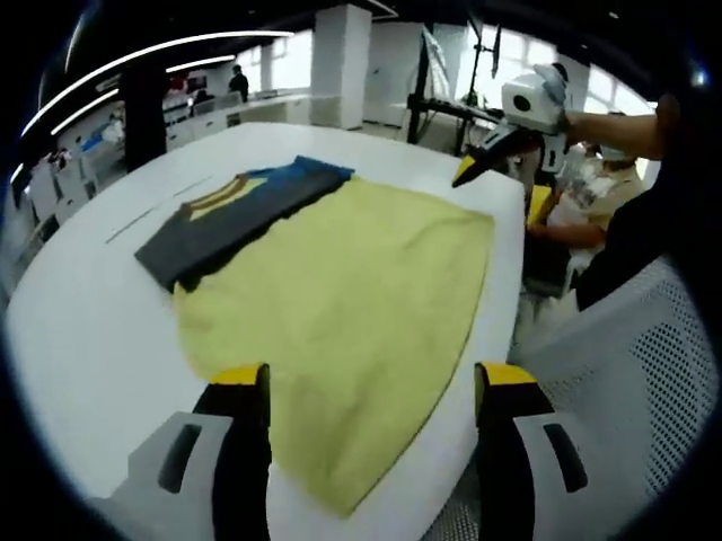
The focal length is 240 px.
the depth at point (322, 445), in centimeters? ~11.1 centimeters
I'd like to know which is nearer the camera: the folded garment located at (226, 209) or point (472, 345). point (472, 345)
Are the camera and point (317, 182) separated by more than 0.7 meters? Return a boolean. false
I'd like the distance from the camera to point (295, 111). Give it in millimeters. ~2458 millimeters
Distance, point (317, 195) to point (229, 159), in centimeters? ~34.9 centimeters
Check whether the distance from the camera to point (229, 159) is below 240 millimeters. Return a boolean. false
